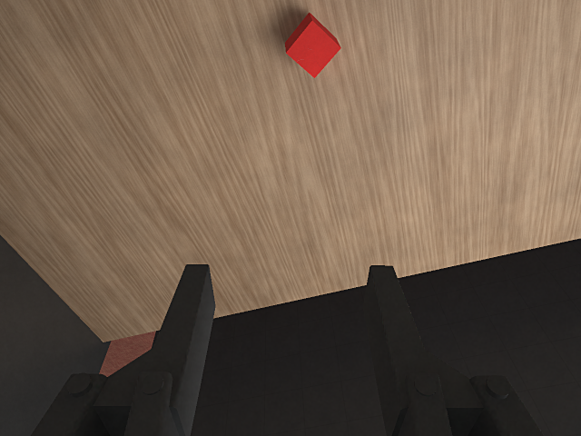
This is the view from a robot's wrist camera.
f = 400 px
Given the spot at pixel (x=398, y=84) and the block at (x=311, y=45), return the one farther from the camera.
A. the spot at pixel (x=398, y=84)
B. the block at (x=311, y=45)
A

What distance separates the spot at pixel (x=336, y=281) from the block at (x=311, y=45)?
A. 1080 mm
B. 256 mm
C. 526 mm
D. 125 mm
B

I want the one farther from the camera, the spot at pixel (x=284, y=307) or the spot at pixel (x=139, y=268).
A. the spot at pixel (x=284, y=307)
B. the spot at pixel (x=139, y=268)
A

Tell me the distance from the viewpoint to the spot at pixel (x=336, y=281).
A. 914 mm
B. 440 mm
B

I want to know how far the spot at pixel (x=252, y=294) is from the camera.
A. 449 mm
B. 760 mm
A

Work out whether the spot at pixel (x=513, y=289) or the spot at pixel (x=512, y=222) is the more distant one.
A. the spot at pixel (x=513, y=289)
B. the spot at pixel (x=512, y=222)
A

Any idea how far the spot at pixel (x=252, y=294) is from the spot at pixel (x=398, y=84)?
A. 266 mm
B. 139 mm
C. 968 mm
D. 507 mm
A

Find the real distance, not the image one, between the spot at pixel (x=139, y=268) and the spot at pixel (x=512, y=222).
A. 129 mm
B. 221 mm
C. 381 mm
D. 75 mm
C

